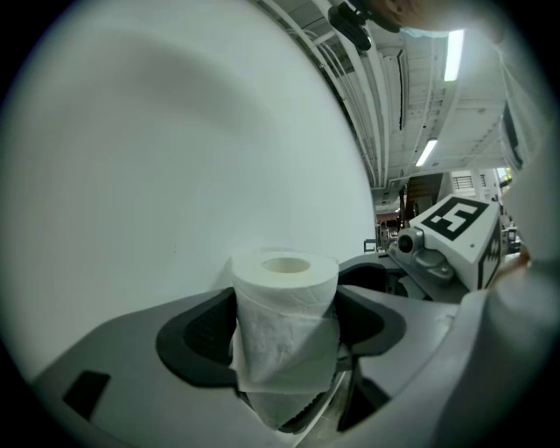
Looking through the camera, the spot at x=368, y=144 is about 1.9 m away.
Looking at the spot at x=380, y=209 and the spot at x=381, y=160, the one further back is the spot at x=380, y=209.
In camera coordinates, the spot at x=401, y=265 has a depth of 0.1 m.
